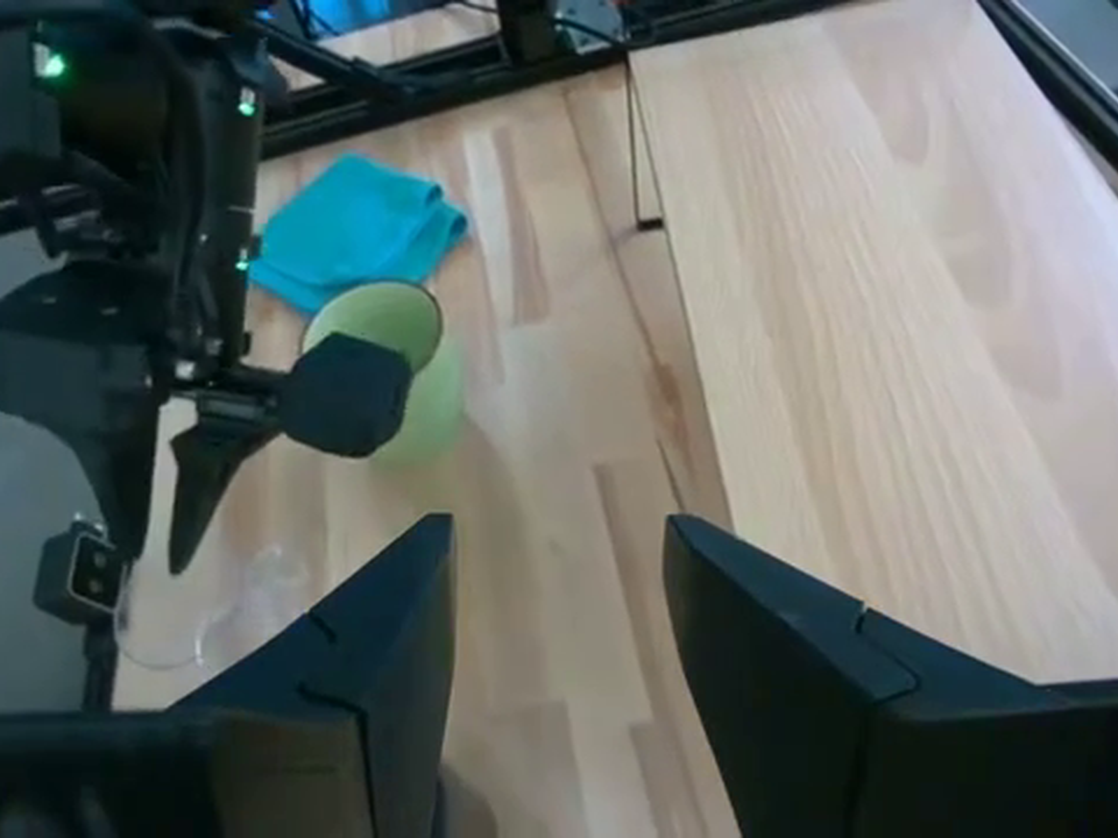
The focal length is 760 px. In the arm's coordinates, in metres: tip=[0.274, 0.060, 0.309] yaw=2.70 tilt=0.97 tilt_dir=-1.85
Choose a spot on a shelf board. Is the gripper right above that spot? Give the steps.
Shelf board: at (883, 303)
Spot straight below the gripper: (656, 764)
Gap right in the image: about 0.119 m
Gap up in the image: about 0.182 m
Image right, in the arm's axes = (cos(yaw), sin(yaw)) = (cos(2.70), sin(2.70)) = (-0.904, 0.427)
Image up, in the arm's axes = (-sin(yaw), cos(yaw)) = (-0.427, -0.904)
Move = gap right * image right + gap up * image up = 0.119 * (-0.904, 0.427) + 0.182 * (-0.427, -0.904) = (-0.185, -0.114) m
Goal = tip + move = (0.274, 0.060) + (-0.185, -0.114) = (0.089, -0.054) m
Distance to move = sqrt((-0.185)^2 + (-0.114)^2) = 0.217 m
Lined up (within 0.02 m)? 0.217 >= 0.02, so no
